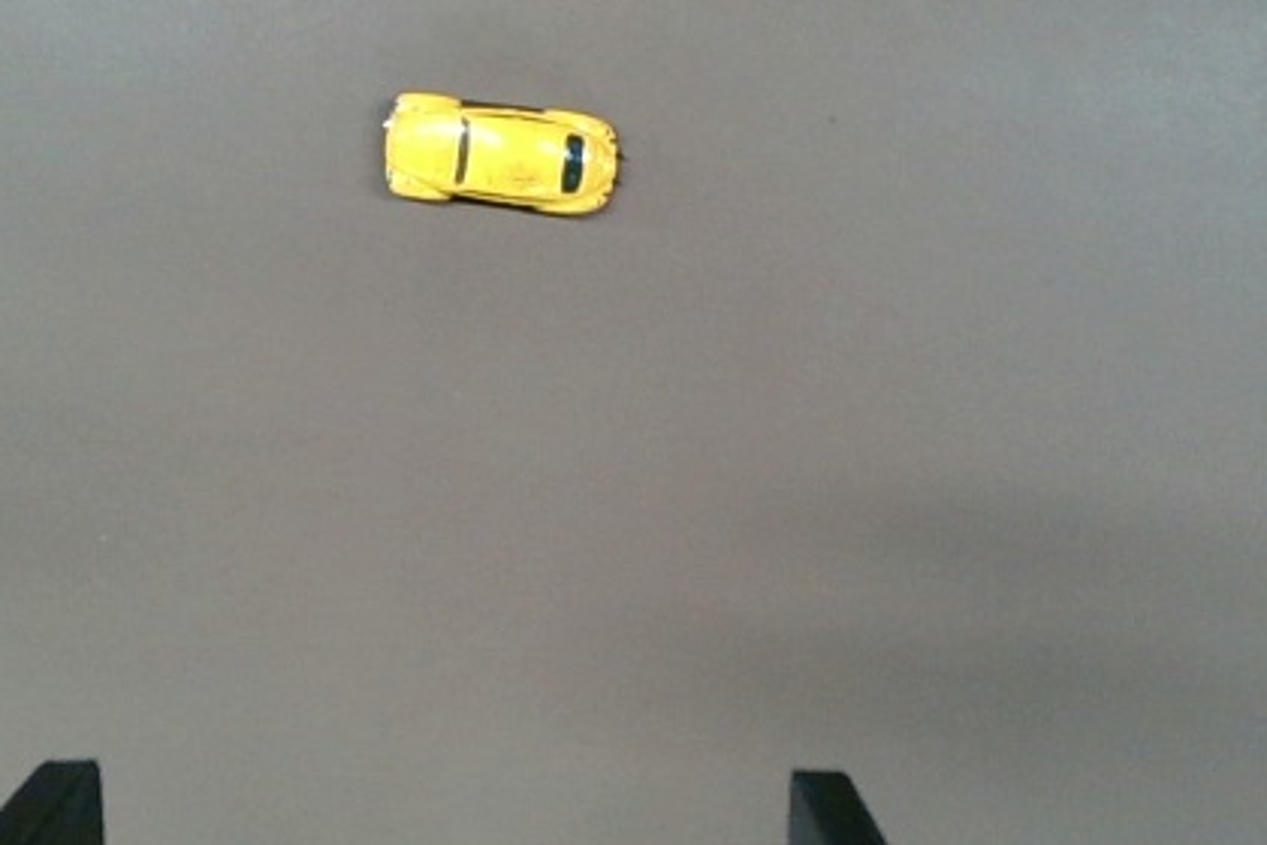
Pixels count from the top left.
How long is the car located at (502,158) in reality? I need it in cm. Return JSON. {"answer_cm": 10.7}
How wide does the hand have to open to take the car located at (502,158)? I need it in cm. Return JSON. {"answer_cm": 4.3}
